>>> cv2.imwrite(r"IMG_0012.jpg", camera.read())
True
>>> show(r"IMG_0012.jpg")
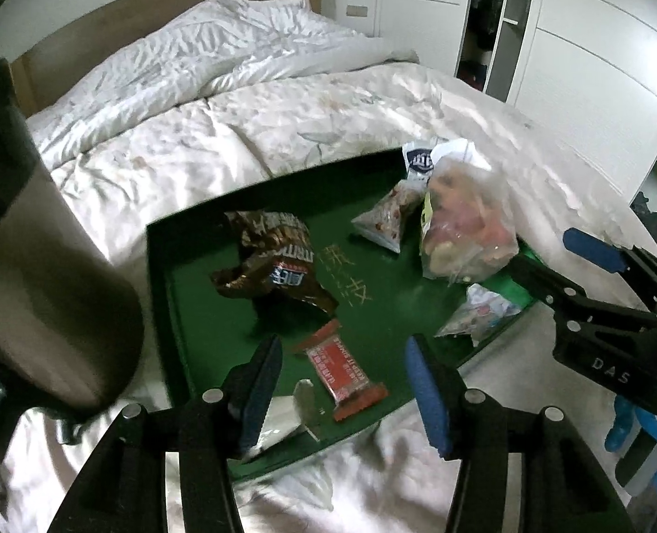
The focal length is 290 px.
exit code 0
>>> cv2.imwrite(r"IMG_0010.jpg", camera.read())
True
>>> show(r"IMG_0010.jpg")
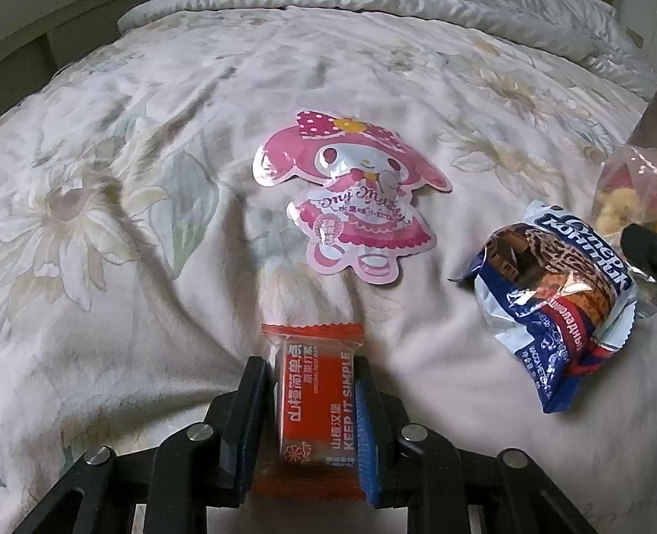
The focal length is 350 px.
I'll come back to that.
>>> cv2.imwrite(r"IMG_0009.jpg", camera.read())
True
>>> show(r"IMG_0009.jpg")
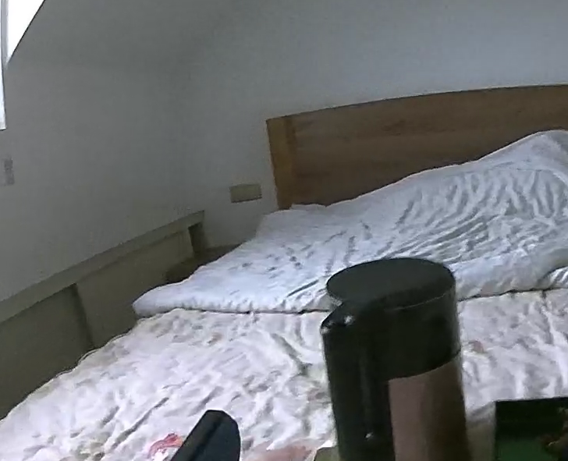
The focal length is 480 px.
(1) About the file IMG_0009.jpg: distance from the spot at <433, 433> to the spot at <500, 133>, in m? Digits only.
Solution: 1.647
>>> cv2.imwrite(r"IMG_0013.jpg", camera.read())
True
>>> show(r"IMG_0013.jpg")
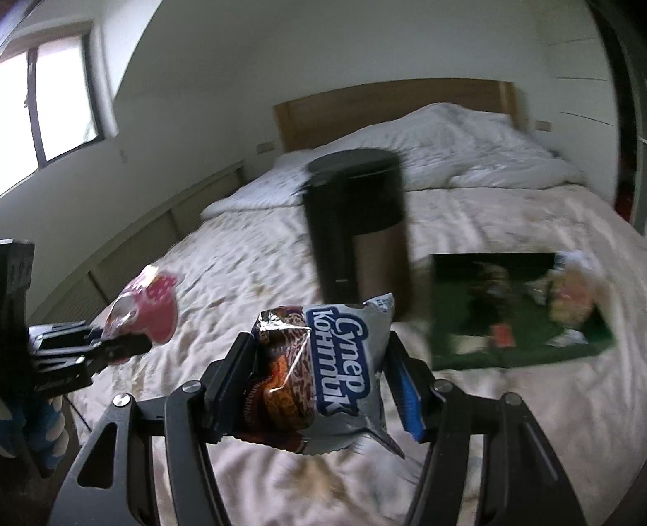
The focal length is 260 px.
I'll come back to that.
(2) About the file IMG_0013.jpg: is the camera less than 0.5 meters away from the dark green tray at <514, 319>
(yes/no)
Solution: yes
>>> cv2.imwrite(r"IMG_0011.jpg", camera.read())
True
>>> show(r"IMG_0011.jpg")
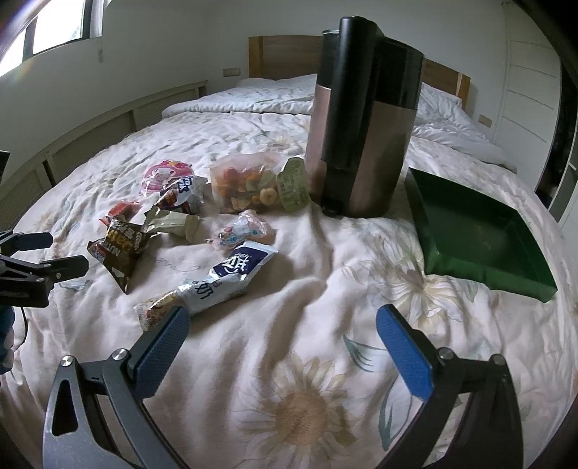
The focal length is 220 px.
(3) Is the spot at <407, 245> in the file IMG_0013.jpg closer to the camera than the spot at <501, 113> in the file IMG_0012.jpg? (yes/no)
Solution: yes
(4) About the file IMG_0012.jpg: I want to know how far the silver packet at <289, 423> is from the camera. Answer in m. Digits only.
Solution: 0.141
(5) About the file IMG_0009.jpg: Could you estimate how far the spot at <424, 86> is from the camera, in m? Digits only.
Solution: 1.948
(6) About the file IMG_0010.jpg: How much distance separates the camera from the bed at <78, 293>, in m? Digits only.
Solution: 0.106
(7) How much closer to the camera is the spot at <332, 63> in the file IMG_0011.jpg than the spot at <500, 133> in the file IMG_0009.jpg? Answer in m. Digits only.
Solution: 1.612
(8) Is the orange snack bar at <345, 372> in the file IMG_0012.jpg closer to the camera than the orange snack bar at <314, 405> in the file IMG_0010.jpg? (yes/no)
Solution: no
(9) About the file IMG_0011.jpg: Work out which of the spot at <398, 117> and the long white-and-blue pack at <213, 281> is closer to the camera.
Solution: long white-and-blue pack at <213, 281>
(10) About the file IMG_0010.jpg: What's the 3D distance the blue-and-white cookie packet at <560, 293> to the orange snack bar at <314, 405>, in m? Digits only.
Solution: 0.092
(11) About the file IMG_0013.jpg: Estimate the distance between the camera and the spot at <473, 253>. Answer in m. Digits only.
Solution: 0.439
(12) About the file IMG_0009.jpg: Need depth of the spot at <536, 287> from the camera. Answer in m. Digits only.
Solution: 0.920
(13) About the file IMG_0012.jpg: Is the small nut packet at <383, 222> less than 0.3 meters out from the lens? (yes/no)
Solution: yes
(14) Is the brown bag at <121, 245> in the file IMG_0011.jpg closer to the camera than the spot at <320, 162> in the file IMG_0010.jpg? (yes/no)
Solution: no
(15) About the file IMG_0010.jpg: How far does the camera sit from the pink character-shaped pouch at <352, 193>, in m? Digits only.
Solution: 0.145
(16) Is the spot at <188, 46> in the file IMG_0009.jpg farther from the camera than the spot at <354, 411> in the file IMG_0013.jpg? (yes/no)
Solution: yes
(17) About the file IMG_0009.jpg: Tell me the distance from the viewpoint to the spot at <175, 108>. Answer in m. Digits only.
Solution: 2.321
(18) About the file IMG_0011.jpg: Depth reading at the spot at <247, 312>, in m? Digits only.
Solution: 0.173
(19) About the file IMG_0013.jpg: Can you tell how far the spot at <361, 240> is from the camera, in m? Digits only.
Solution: 0.301
